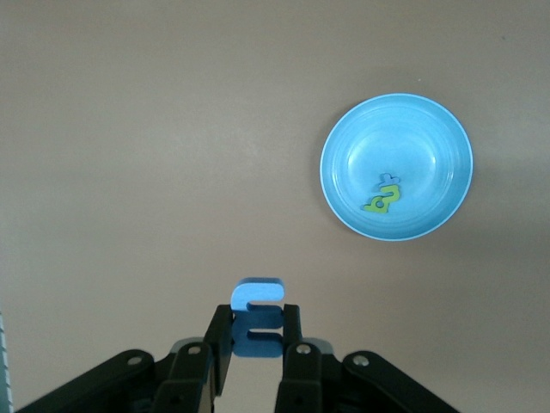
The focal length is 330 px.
In the real world, how wide is the blue plate in centimeters? My estimate is 20.1 cm.
What's the camera depth reading for the blue plate in centimeters? That's 46.0 cm.
Guess how far the blue letter is from the lens. [centimeters] Close to 14.5 cm.
